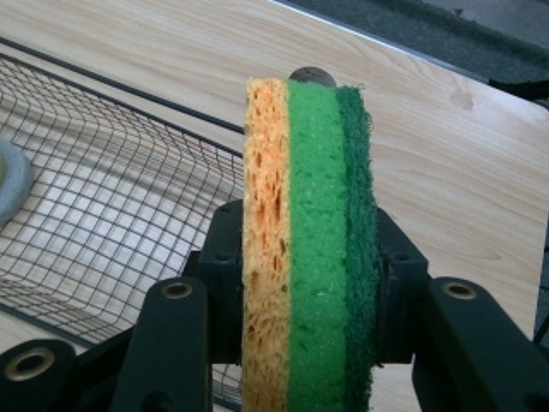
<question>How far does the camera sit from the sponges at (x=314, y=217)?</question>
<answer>It's about 0.067 m away.</answer>
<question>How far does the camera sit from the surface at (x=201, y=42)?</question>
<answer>It's about 0.369 m away.</answer>
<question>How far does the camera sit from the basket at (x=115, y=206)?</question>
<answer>It's about 0.305 m away.</answer>
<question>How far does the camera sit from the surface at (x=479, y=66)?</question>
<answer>It's about 1.146 m away.</answer>
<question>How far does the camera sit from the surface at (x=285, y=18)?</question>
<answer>It's about 0.390 m away.</answer>
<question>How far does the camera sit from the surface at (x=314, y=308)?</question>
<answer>It's about 0.065 m away.</answer>
